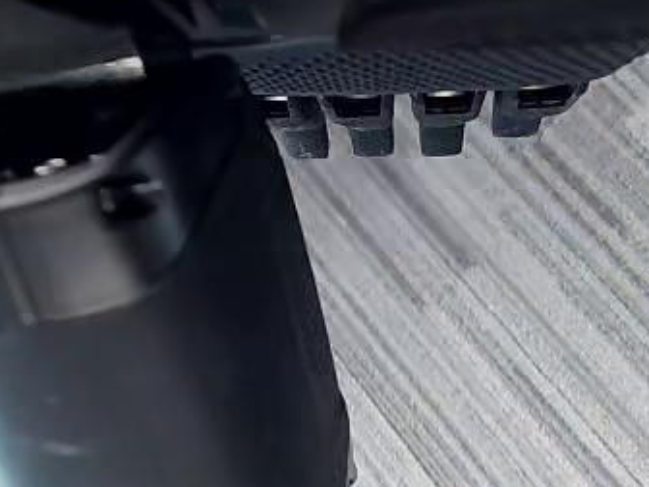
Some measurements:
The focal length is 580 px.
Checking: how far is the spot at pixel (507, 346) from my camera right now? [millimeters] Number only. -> 625
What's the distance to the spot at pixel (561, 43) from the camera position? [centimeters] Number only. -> 6.3
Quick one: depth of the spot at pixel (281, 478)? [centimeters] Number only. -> 6.4
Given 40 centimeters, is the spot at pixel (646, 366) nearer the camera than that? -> no
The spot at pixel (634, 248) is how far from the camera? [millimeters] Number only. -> 553
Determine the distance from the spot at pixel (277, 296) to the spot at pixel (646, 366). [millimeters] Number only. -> 598
